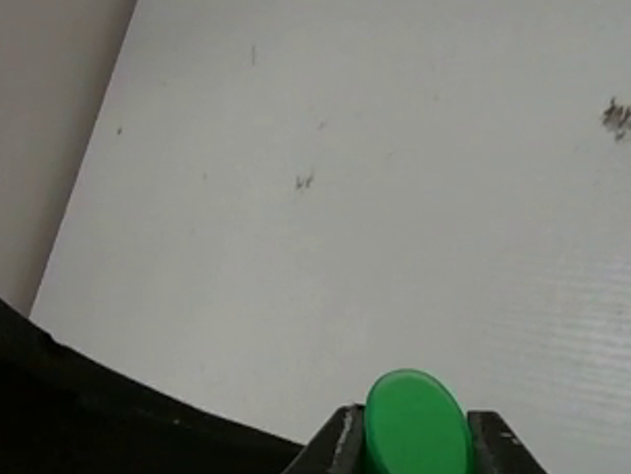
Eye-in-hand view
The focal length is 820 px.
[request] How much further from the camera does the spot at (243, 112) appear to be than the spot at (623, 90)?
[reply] 20.9 cm
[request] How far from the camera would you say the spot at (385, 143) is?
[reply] 45.5 cm
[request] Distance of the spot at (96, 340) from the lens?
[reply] 59.6 cm
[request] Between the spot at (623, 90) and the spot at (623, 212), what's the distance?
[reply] 6.0 cm
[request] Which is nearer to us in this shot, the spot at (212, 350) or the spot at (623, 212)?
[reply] The spot at (623, 212)
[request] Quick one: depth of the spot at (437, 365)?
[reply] 37.3 cm
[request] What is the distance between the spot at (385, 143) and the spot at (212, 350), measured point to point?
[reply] 16.2 cm
